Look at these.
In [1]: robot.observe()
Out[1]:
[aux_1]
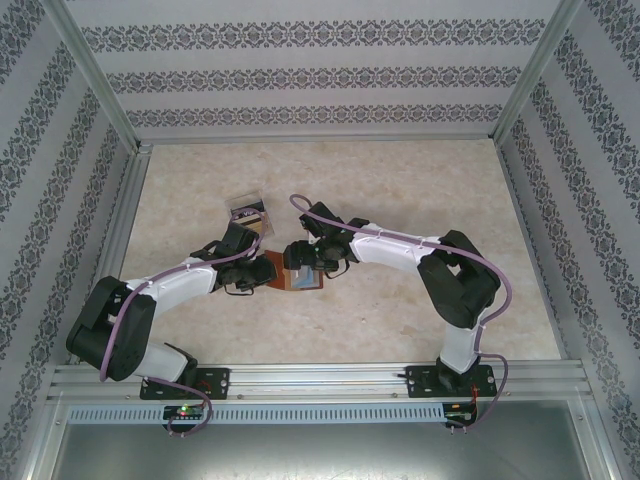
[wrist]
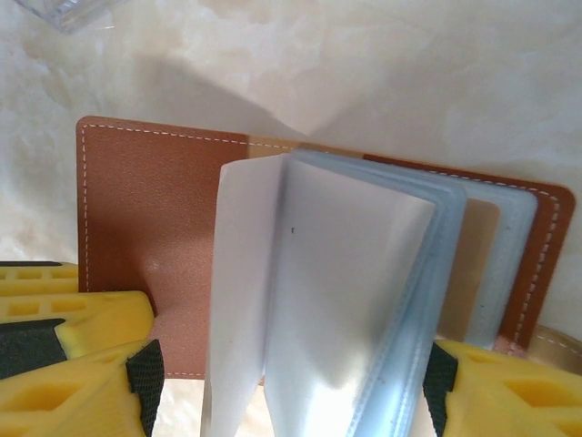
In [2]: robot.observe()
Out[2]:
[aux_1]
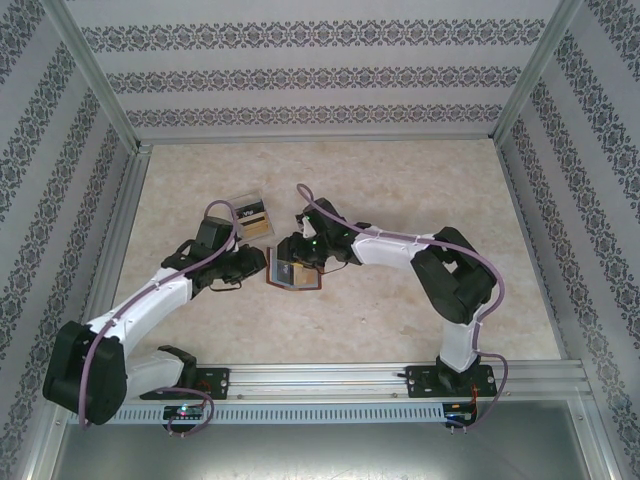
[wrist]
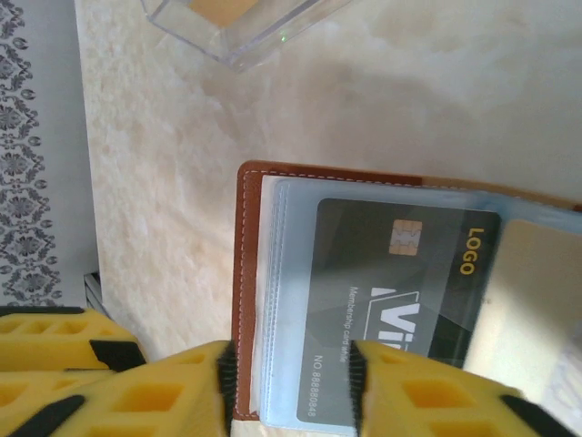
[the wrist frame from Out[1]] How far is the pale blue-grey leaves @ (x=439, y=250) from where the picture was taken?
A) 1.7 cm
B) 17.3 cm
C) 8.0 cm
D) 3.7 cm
C
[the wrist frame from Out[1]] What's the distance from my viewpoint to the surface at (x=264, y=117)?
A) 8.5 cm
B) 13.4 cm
B
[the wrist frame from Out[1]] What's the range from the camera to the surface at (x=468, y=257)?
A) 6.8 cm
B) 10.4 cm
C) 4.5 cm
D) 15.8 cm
B
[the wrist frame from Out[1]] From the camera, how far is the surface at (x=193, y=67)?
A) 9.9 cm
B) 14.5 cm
B
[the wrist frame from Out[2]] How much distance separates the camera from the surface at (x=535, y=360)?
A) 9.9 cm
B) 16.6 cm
A
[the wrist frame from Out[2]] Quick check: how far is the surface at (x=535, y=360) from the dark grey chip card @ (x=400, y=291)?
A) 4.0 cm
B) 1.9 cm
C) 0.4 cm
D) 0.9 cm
A
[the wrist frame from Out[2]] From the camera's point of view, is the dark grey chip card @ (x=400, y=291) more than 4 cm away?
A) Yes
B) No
A
